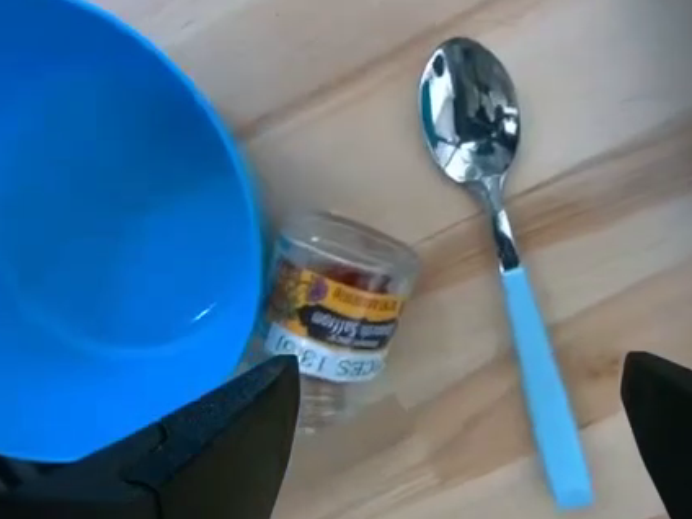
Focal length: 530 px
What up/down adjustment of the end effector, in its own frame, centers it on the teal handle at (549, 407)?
44 mm down
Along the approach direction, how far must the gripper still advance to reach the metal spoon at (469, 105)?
approximately 68 mm
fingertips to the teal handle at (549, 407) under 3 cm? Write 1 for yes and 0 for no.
0
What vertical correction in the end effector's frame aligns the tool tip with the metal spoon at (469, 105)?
51 mm up
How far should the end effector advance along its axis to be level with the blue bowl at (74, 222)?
approximately 72 mm
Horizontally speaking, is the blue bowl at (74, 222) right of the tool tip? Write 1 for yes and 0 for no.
0
